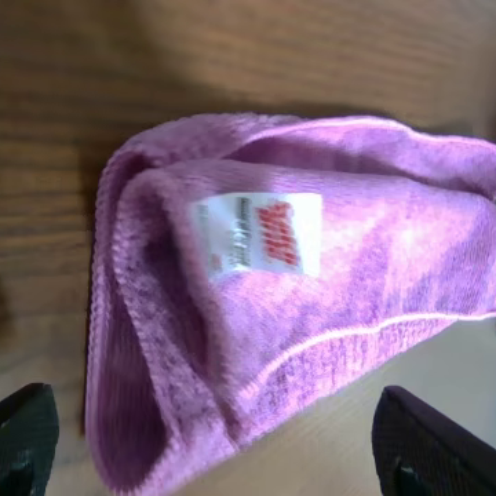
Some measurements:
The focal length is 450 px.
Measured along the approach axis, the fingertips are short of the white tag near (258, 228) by 1.2 inches.
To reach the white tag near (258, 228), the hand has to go right.
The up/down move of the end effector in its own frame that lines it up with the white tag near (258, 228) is 1.1 inches up.
